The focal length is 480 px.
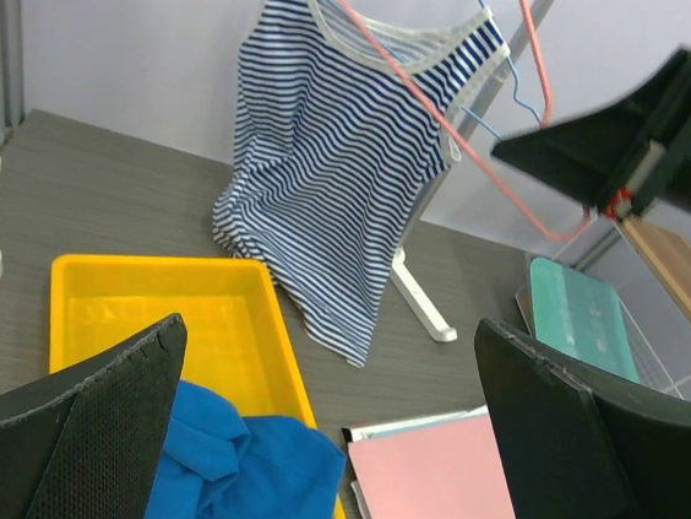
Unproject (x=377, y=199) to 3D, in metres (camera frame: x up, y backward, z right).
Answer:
(0.077, -0.622, 0.042)

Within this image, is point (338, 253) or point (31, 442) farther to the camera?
point (338, 253)

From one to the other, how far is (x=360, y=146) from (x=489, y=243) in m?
0.547

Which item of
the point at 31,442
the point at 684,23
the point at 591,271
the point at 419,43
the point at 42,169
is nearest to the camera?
the point at 31,442

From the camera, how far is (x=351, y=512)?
0.520m

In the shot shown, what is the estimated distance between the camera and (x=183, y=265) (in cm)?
58.9

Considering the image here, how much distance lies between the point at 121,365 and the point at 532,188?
1.011m

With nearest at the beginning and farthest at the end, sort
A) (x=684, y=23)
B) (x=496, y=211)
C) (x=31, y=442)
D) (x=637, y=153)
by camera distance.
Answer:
(x=31, y=442)
(x=637, y=153)
(x=684, y=23)
(x=496, y=211)

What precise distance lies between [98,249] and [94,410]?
1.968ft

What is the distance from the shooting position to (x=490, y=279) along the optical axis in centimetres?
96.1

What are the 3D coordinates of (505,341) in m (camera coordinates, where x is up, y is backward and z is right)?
(-0.022, -0.128, 0.043)

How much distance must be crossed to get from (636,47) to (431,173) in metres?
0.492

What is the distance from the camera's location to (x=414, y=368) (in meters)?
0.709

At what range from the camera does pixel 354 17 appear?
549mm

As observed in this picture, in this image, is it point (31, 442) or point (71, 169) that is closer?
point (31, 442)

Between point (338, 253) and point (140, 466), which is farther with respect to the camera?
point (338, 253)

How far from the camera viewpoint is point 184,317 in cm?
60.7

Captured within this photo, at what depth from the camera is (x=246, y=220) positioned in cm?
69.0

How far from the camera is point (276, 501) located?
1.414 ft

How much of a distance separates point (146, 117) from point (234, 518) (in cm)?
63.5

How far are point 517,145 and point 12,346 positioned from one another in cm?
52.3

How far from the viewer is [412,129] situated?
0.561 meters

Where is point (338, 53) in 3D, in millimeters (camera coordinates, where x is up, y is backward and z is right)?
(246, -578, -8)
